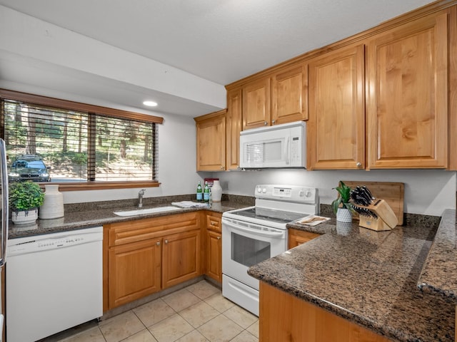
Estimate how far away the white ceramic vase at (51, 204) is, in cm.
203.7
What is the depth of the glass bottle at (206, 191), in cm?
326.8
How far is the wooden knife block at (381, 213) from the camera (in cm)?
163.8
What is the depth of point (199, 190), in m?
3.312
